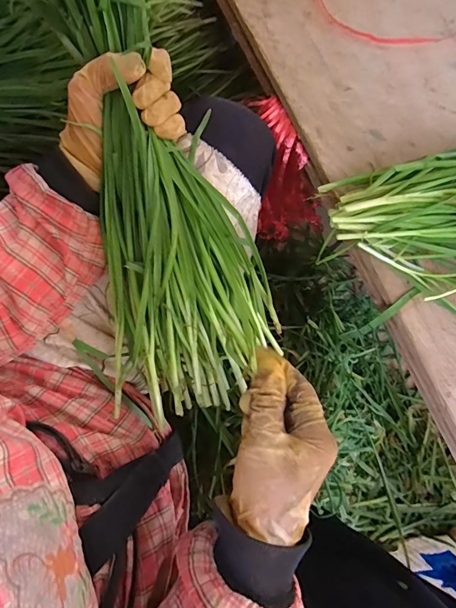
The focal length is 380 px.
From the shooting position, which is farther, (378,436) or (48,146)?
(378,436)

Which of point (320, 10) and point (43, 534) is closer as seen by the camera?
point (43, 534)

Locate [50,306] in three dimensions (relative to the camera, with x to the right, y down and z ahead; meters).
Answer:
(-0.153, 0.002, 0.315)

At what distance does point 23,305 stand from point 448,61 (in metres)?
0.49

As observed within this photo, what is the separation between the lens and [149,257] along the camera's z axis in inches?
11.16

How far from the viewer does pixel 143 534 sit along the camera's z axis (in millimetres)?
320

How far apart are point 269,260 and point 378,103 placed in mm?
378

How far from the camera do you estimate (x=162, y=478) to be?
1.108 ft

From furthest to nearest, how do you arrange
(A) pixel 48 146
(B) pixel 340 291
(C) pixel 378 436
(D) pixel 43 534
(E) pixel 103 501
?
(B) pixel 340 291
(C) pixel 378 436
(A) pixel 48 146
(E) pixel 103 501
(D) pixel 43 534

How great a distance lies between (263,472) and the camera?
0.806 ft

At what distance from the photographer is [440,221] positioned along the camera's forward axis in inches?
14.12

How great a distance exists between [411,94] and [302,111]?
4.73 inches

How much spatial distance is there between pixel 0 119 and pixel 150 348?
1.291 ft

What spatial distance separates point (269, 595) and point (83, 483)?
0.16 m

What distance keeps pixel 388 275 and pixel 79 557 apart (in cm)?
34.3

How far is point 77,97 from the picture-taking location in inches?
11.03

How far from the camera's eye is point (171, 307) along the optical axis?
302mm

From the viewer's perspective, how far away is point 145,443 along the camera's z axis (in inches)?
13.40

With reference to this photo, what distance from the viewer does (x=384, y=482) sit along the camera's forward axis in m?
0.62

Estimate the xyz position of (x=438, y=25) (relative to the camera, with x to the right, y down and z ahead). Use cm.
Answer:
(22.8, -30.4, 42.9)

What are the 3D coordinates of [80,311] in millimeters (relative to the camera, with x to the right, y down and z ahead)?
(-139, 7, 348)

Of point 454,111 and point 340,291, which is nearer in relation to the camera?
point 454,111

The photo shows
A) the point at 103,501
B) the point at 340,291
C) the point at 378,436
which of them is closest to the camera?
the point at 103,501
